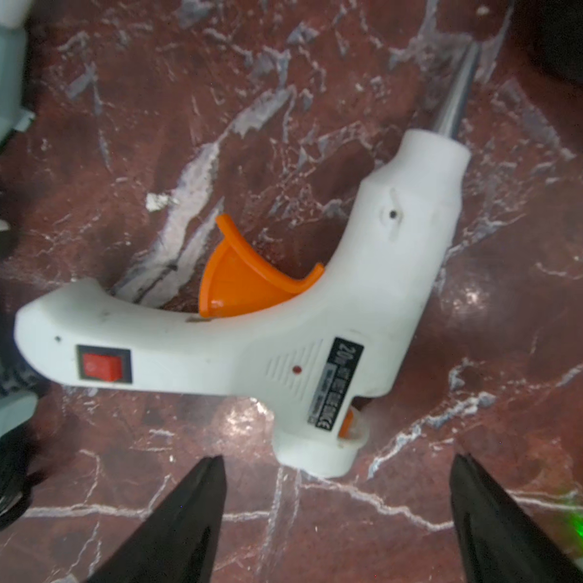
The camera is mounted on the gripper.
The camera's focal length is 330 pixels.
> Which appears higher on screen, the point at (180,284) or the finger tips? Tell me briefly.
In the frame, the point at (180,284) appears higher than the finger tips.
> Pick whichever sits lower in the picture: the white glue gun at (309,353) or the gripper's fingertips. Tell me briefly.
In the picture, the gripper's fingertips appear lower than the white glue gun at (309,353).
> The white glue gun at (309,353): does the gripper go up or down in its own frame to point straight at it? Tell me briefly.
The gripper should go up.
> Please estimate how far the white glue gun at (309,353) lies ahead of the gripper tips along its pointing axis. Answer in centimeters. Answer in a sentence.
The axial distance from the jaws to the white glue gun at (309,353) is 1.7 cm.
